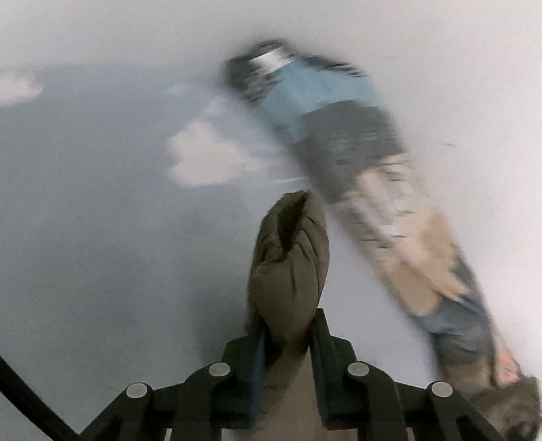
[request] What distance separates the pale blue sheet at (x=69, y=216) from the camera?
A: 30.5 centimeters
B: 18.2 centimeters
[reply] B
[request] Compare the point at (x=164, y=340) with the point at (x=316, y=114): which one is closer to the camera?
A: the point at (x=316, y=114)
B: the point at (x=164, y=340)
[reply] B
[request] Could you estimate how far the patterned blanket at (x=380, y=198) is from the camera?
A: 46.9 centimeters
B: 24.6 centimeters
C: 89.4 centimeters
D: 170.5 centimeters
[reply] A
[request] I need the actual distance from the pale blue sheet at (x=69, y=216) to the patterned blanket at (x=380, y=198), not the on-screen one.
A: 89.3 centimeters
B: 46.7 centimeters
C: 170.5 centimeters
[reply] B
